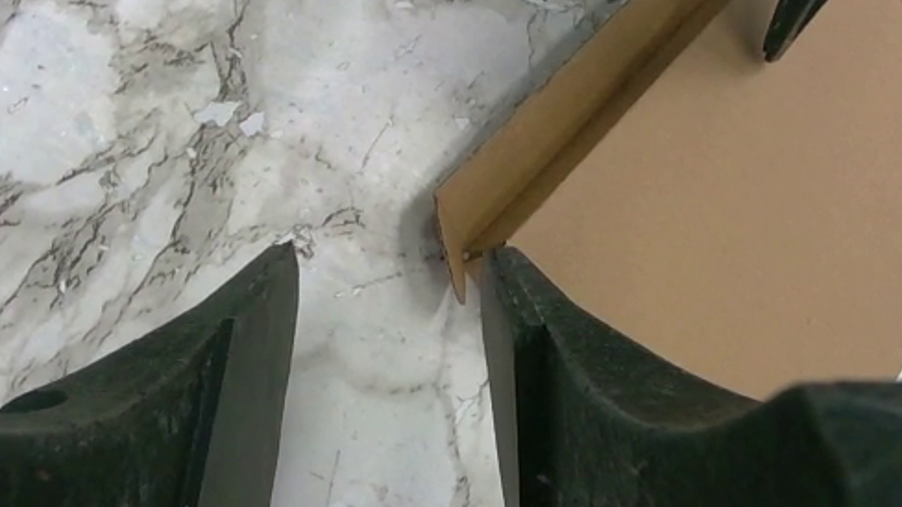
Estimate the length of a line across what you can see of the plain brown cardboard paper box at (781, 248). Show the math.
Actual span ≈ 15.1 cm
Edges: (585, 46), (899, 369)
Span in the image = √((899 − 585)² + (369 − 46)²) = 450 px
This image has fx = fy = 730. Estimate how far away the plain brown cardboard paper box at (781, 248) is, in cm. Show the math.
Distance = focal length × actual span ÷ span in the image = 730 × 15.1 ÷ 450 = 24.5 cm
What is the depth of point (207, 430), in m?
0.087
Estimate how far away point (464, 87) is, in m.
0.250
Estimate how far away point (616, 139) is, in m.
0.226
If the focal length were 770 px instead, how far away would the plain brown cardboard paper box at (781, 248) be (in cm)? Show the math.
Distance = focal length × actual span ÷ span in the image = 770 × 15.1 ÷ 450 = 25.8 cm
